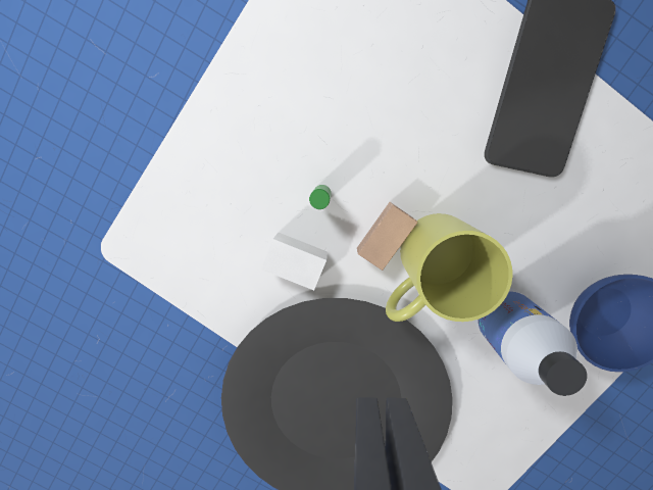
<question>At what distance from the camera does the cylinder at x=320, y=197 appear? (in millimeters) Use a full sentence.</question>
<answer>The cylinder at x=320, y=197 lies at roughly 369 mm from the camera.</answer>
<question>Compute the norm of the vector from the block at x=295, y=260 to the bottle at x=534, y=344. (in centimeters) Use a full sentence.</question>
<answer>Taking depth into account, the block at x=295, y=260 and the bottle at x=534, y=344 are 21.6 cm apart.</answer>
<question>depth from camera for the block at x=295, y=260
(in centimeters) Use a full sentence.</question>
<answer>Relative to the camera, the block at x=295, y=260 sits at a depth of 40.2 cm.</answer>
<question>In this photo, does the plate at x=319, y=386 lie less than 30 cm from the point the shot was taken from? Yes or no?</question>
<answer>no</answer>
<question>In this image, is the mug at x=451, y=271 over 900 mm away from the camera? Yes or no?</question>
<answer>no</answer>
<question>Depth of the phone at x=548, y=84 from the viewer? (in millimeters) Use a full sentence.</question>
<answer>The estimated depth of the phone at x=548, y=84 from the camera is 386 mm.</answer>
